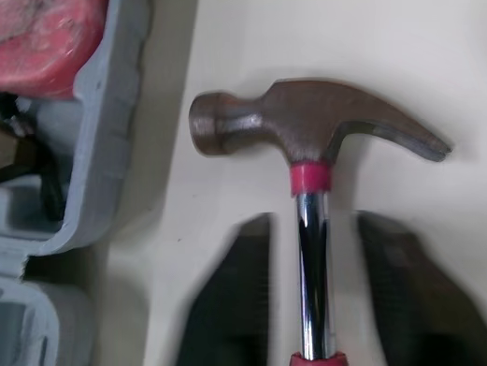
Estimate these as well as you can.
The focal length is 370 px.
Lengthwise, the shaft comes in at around 42 mm.
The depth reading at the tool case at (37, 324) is 105 mm.
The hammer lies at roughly 97 mm from the camera.
